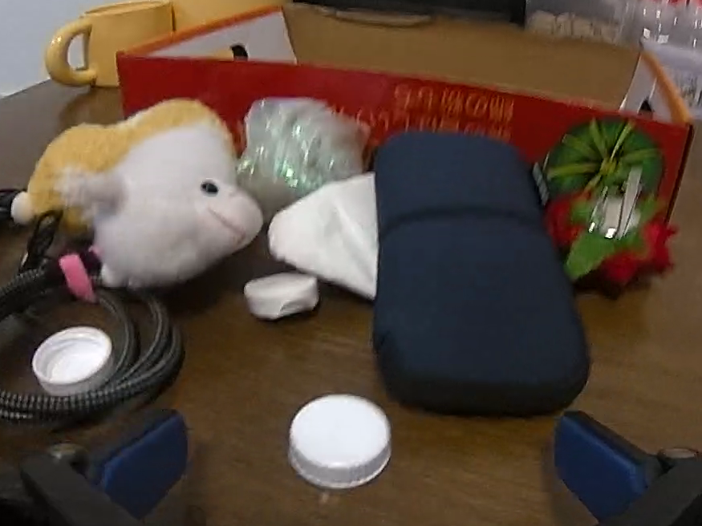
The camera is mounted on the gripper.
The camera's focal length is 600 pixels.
For a close-range photo scan at the same distance, which of the white screw cap at (x=339, y=437) or the navy pouch would take fewer shots to cover completely?
the white screw cap
Reading the objects left to right like words in a sentence, does the white screw cap at (x=339, y=437) come before or after the navy pouch?
before
Which is horizontally closer to the right edge of the image, the navy pouch or the white screw cap at (x=339, y=437)?
the navy pouch
False or true: the white screw cap at (x=339, y=437) is not larger than the navy pouch in real life?
true
